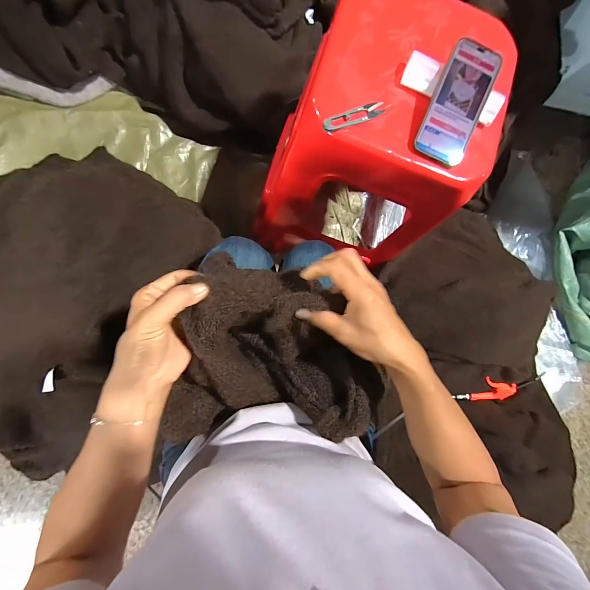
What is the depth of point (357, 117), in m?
0.399
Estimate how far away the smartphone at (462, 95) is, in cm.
41.0
